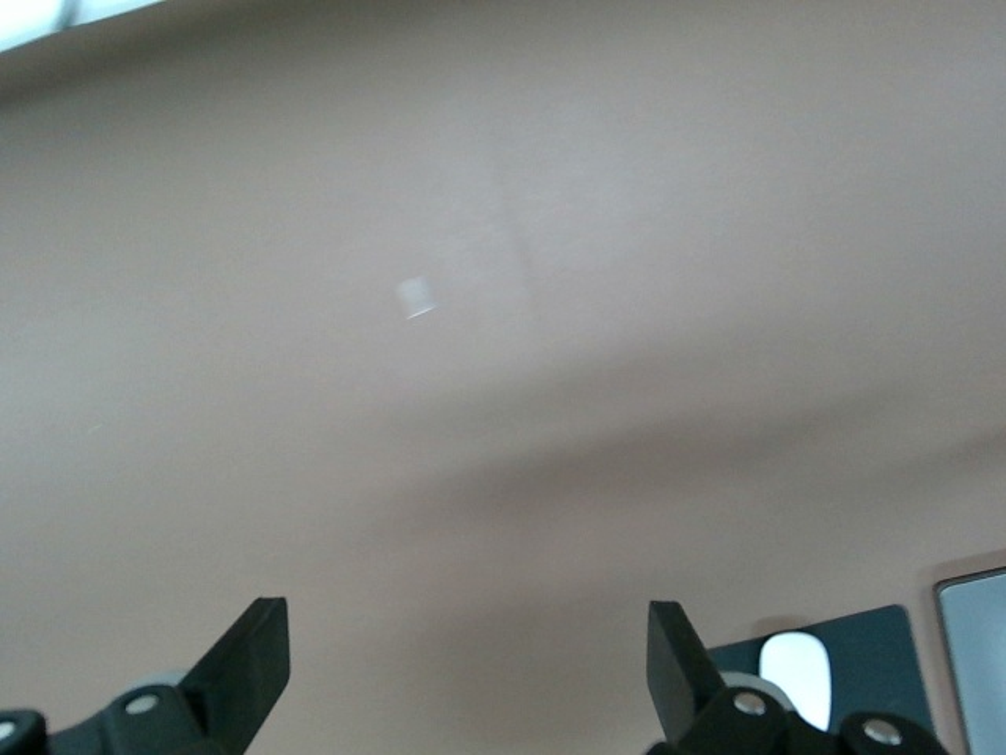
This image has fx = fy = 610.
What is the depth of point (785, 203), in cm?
48.7
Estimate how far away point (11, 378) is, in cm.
55.3
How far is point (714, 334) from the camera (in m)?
0.51
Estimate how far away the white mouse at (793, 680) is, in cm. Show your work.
Actual size ≈ 5.7 cm
Edge pixels: (766, 680), (830, 680)
Size in pixels = 830 - 766 = 64 px
Depth = focal length * actual size / size in pixels = 610 * 5.7 / 64 = 54.3 cm
